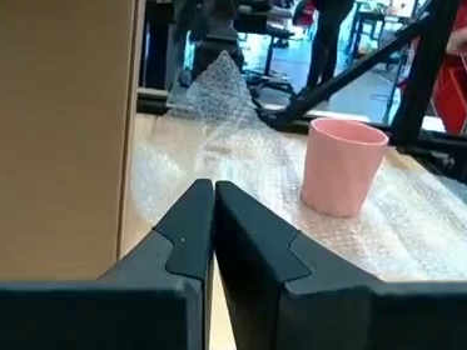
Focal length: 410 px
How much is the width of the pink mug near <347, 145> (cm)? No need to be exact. About 8 centimeters.
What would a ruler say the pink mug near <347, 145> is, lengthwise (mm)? I'd guess 123 millimeters.
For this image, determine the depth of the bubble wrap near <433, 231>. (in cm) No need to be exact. It's 47 centimeters away.
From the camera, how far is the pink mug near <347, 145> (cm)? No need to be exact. 46 centimeters.
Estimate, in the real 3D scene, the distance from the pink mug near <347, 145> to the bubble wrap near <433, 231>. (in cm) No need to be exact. About 15 centimeters apart.
